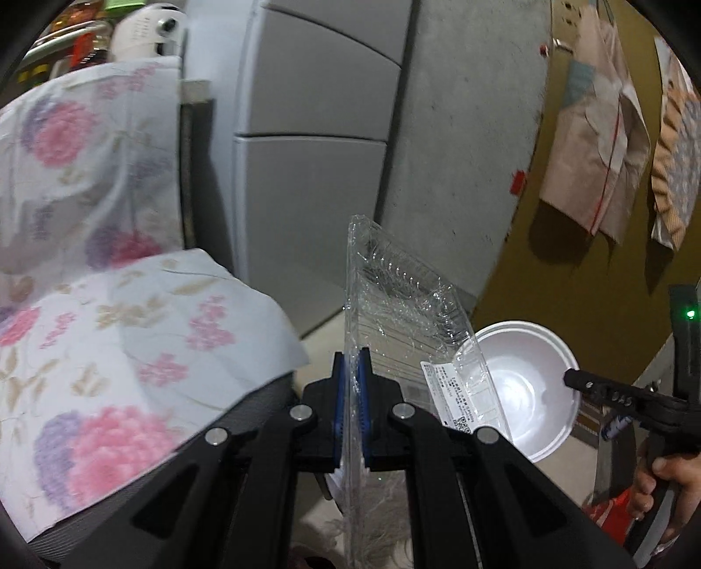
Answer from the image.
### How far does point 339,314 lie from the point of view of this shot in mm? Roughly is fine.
990

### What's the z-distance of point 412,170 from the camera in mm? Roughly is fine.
825

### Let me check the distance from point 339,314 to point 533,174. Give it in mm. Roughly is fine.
795

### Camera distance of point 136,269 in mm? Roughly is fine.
295

